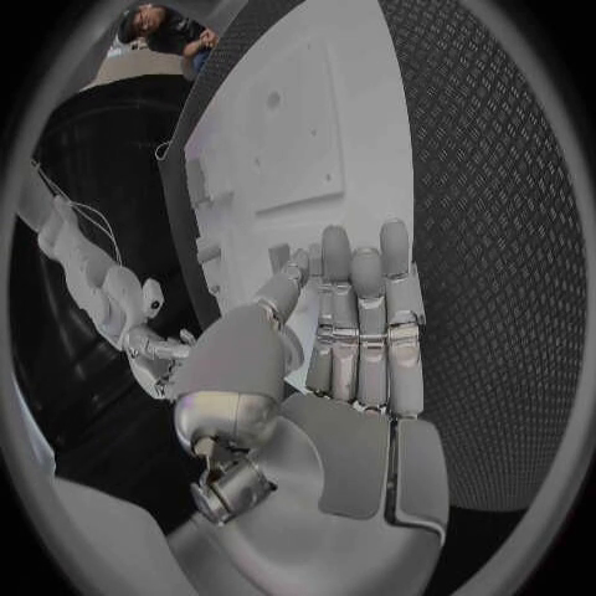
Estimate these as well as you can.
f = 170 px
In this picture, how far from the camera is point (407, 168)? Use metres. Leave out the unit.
0.082

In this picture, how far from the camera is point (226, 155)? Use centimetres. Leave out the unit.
17.1

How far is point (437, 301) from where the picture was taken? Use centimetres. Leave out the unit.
9.9

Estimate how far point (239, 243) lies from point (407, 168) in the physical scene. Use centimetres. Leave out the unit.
20.7

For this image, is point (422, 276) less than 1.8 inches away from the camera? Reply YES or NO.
NO

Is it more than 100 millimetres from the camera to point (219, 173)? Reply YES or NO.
YES

